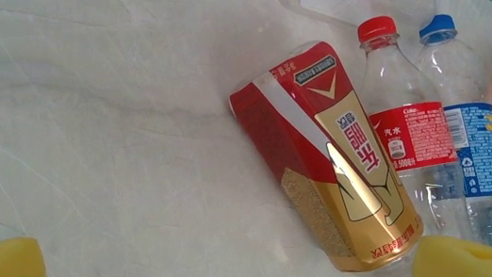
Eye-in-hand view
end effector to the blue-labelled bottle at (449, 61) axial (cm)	26
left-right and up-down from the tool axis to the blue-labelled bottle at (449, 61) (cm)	right: 21, down: 3
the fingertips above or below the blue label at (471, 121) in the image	below
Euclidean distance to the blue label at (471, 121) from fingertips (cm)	29
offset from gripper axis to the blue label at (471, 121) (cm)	right: 20, down: 6
